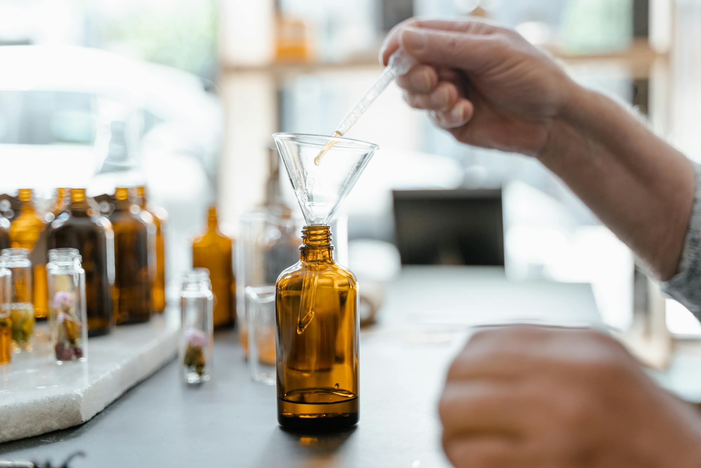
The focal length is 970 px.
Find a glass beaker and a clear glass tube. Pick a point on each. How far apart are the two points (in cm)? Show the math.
Glass beaker: pixel (263, 257), depth ≈ 64.6 cm
Clear glass tube: pixel (196, 327), depth ≈ 58.8 cm
Gap across the image ≈ 5.4 cm
Depth gap = 64.6 - 58.8 = 5.8 cm
Straight-line distance = sqrt(gap across the image^2 + depth gap^2) = sqrt(5.4^2 + 5.8^2) = 7.9 cm
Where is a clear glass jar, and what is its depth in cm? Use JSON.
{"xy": [67, 304], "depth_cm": 56.5}
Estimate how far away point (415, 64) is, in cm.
62.4
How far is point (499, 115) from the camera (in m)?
0.668
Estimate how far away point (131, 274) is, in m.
0.672
